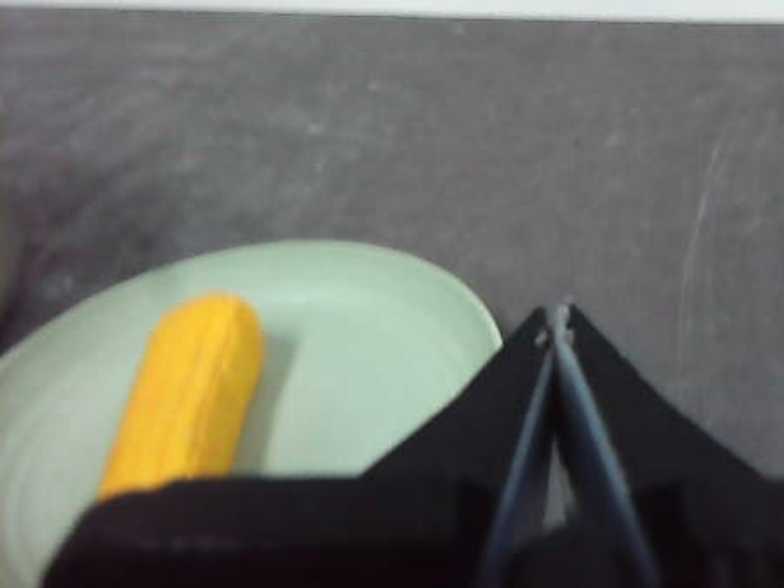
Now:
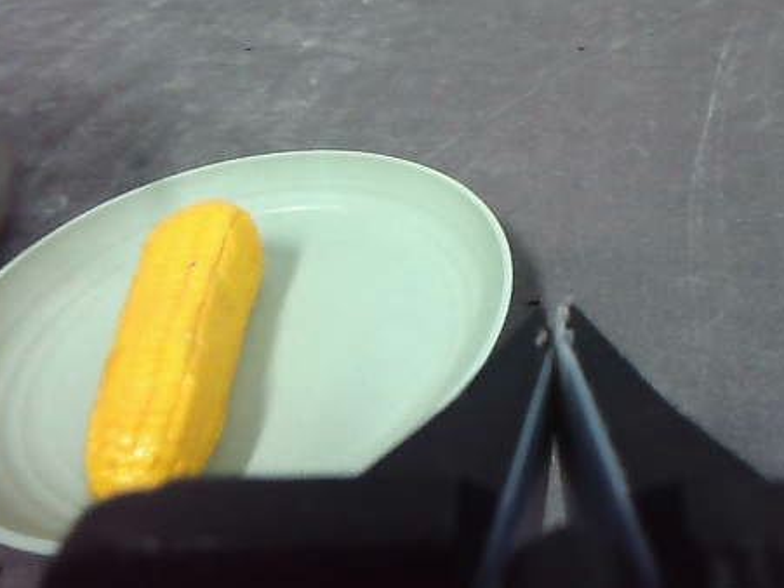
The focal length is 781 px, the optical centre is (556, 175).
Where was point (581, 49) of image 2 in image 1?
[578, 144]
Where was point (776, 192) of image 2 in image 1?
[763, 297]
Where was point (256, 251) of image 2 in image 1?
[256, 344]
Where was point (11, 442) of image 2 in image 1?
[8, 531]
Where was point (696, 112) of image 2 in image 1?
[687, 212]
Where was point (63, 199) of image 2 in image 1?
[68, 280]
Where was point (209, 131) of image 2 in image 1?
[214, 215]
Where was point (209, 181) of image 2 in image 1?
[214, 269]
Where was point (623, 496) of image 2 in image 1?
on the gripper
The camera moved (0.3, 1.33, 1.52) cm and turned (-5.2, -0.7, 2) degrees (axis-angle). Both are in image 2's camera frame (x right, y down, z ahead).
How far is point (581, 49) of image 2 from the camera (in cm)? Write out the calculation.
Match in image 1: (578, 144)
Lens distortion: small
Corrected for the turn = (578, 144) rotated by (5.2, 0.7, -2) degrees = (585, 72)
Parallax in y = 72 - 49 = 23 px
Pixels from centre = 72 - 175 = -103 px
Depth = (focal length * move down - pixels from centre * move ahead) / parallax = (781 * 1.33 - (-103) * 1.52) / 23 = (1038.73 - (-156.56)) / 23 = 1195.29 / 23 = 52.0 cm
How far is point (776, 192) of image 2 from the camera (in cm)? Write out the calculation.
Match in image 1: (763, 297)
Lens distortion: small
Corrected for the turn = (763, 297) rotated by (5.2, 0.7, -2) degrees = (774, 218)
Parallax in y = 218 - 192 = 26 px
Pixels from centre = 218 - 175 = 43 px
Depth = (focal length * move down - pixels from centre * move ahead) / parallax = (781 * 1.33 - 43 * 1.52) / 26 = (1038.73 - 65.36) / 26 = 973.37 / 26 = 37.4 cm
